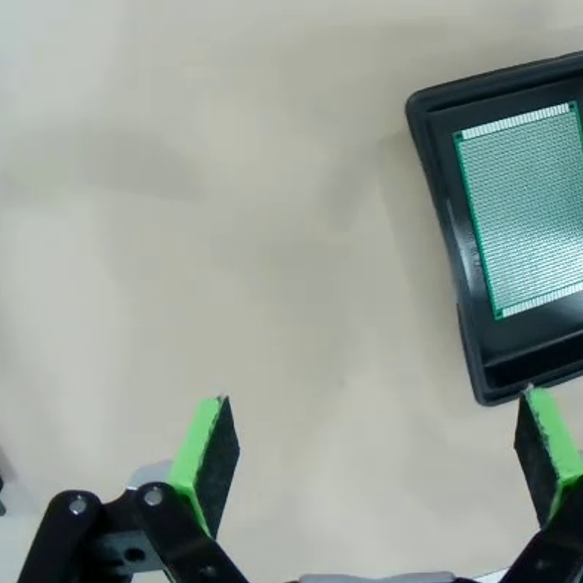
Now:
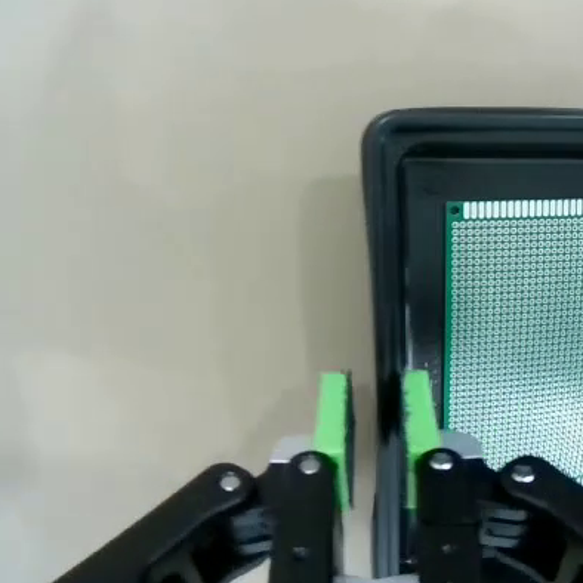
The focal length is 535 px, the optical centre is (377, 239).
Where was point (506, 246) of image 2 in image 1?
[492, 149]
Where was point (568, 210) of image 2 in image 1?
[525, 120]
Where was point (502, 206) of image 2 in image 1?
[486, 127]
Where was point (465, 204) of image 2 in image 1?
[463, 131]
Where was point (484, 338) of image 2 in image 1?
[494, 208]
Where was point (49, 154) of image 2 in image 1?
[217, 163]
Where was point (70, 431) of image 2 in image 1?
[258, 331]
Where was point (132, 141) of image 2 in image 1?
[269, 143]
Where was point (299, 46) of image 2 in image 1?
[352, 69]
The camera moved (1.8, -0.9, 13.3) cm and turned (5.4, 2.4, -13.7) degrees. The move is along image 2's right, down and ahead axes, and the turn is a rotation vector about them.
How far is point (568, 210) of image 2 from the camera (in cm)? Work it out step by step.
Same point in image 1: (525, 120)
Lens distortion: too large to triangulate
Estimated depth ≈ 17.5 cm
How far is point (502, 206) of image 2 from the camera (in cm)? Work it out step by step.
Same point in image 1: (486, 127)
Lens distortion: small
Without the rotation = (486, 127) rotated by (-5.4, -2.4, 13.7) degrees = (479, 205)
Parallax in x = 479 − 502 = -23 px
Pixels from centre = 479 − 377 = 102 px
Depth = (focal length × move right − pixels from centre × move ahead) / parallax = (535 × 1.8 − 102 × 13.3) / (-23) = (963 − 1356.6) / (-23) = -393.6 / (-23) = 17.1 cm
